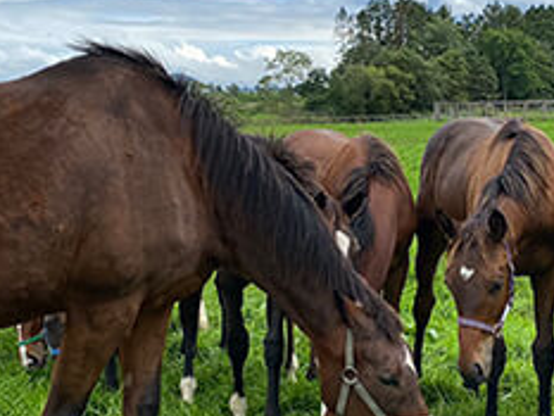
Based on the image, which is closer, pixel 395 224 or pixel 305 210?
pixel 305 210

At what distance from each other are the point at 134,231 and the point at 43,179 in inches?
20.2

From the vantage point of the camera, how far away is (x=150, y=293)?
4611 mm

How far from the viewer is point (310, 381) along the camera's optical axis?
275 inches

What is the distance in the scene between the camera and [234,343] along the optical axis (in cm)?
623

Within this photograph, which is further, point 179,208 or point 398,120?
point 398,120

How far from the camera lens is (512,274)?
5329 mm

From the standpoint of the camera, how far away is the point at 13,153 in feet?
14.2

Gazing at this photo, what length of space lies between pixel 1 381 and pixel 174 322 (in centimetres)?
265

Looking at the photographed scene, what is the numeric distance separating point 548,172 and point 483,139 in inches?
66.3

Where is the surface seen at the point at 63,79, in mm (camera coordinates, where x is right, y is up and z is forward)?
(-1156, 694, 4703)

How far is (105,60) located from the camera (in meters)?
4.86

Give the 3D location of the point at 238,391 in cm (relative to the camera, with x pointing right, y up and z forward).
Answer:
(-28, -139, 615)

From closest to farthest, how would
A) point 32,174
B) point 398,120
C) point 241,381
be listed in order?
point 32,174, point 241,381, point 398,120

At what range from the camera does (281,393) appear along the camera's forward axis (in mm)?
6743

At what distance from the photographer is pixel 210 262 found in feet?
15.9

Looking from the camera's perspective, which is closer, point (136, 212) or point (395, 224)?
point (136, 212)

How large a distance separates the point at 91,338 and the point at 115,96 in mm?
1333

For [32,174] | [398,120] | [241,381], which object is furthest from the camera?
[398,120]

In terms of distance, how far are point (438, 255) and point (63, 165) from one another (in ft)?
14.2

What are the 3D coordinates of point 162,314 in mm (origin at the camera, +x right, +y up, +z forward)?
(-656, -637, 4853)

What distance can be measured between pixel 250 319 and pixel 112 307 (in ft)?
15.6

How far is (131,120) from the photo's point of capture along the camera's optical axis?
4.61m
